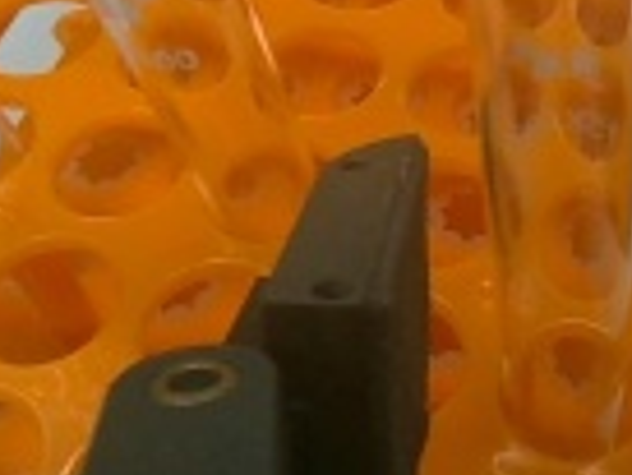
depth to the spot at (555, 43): 3 inches
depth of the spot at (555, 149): 3 inches
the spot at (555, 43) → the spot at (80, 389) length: 3 inches
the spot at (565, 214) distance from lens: 4 inches
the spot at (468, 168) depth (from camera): 5 inches
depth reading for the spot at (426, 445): 4 inches
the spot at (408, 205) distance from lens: 4 inches
